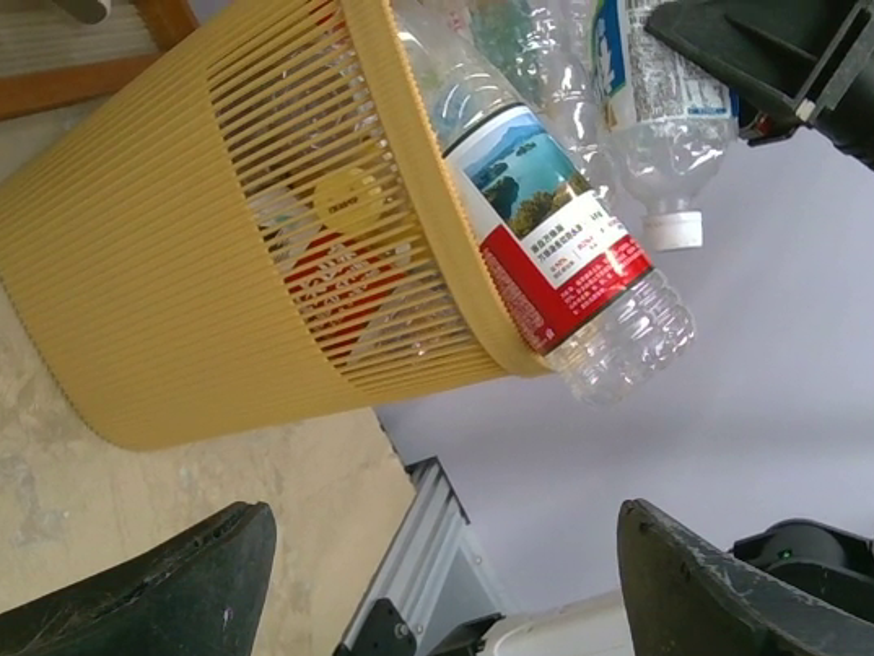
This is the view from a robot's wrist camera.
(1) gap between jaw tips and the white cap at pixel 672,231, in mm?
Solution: 261
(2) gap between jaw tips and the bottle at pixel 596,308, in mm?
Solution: 160
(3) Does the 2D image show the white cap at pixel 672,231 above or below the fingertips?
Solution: above
